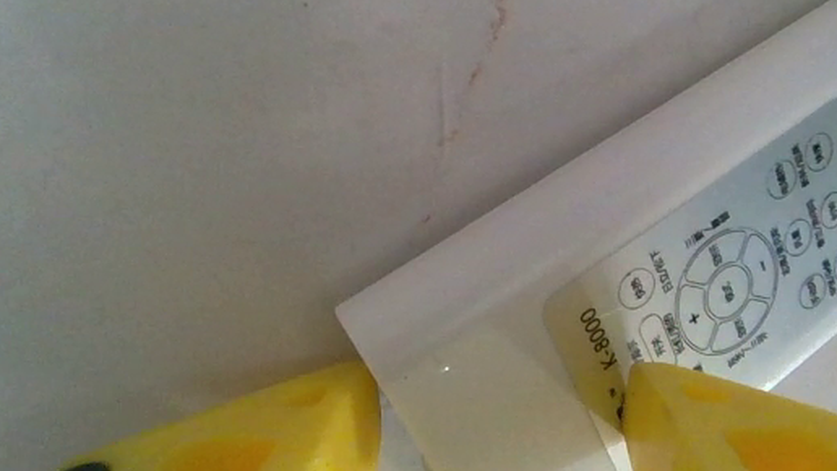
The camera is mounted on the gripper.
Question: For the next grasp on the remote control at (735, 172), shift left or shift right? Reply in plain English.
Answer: Should be right.

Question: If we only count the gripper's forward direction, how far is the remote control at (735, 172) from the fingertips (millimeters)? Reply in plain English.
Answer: Around 14 millimetres to go.

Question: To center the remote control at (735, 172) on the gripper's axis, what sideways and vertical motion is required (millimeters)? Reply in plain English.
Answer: Move 34 millimetres to the right and 29 millimetres up.

